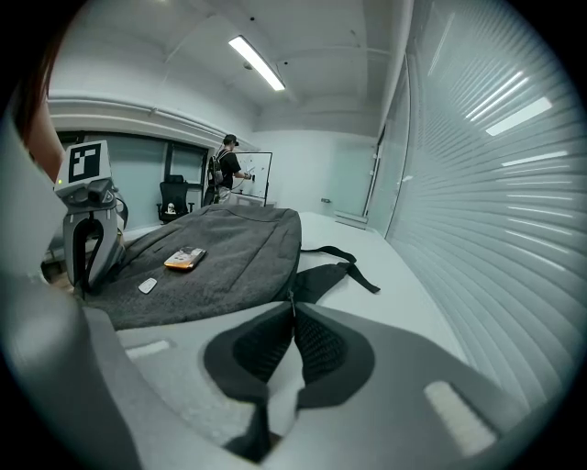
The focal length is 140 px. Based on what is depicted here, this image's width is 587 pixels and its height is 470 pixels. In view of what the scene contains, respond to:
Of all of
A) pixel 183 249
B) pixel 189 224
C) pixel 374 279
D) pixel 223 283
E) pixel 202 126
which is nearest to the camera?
pixel 223 283

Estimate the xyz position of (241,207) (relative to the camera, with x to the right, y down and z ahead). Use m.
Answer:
(-0.163, -0.081, 0.398)

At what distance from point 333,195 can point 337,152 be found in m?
0.909

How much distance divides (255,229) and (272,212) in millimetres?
103

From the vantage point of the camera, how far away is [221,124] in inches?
94.65

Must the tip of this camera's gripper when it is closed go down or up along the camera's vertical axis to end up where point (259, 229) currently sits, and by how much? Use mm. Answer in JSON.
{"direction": "up", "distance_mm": 66}

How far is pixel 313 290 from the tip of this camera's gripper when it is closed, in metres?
0.113

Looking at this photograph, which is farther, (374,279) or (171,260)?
(374,279)

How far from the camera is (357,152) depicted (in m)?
2.438

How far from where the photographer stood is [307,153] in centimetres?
285.2

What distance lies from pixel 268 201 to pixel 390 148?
2.641m

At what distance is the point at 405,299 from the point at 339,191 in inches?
110.02

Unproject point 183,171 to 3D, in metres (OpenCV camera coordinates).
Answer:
(-2.477, -1.407, 2.420)

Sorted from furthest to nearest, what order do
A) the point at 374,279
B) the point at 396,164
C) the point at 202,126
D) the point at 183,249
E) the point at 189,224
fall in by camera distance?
the point at 202,126 → the point at 396,164 → the point at 374,279 → the point at 189,224 → the point at 183,249

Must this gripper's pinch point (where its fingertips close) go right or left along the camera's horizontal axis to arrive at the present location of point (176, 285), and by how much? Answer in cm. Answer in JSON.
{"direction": "left", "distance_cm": 12.7}

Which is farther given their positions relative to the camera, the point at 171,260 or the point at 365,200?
the point at 365,200

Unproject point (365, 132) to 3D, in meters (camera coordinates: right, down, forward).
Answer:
(1.421, -2.081, 2.275)

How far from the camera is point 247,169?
2.699m

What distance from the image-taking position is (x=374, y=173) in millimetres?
2377

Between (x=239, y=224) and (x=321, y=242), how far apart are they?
0.909 feet

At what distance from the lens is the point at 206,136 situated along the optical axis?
2.283 metres

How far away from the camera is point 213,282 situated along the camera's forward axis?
132 millimetres

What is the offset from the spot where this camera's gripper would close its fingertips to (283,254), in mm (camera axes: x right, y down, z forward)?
(-9, -27, 74)

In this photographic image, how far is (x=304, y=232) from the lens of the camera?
559 mm

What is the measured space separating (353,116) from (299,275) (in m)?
3.513

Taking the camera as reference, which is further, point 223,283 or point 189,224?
point 189,224

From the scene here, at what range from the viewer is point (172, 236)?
233 millimetres
